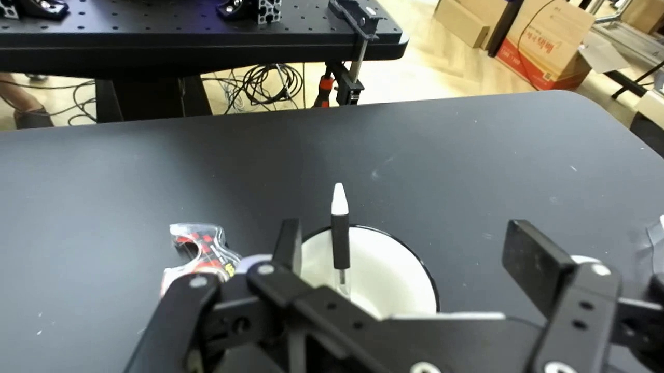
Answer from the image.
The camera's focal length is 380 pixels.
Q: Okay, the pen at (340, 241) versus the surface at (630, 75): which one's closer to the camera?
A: The pen at (340, 241)
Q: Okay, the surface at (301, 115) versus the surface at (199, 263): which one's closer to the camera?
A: The surface at (199, 263)
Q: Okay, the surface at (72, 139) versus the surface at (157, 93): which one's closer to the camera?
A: The surface at (72, 139)
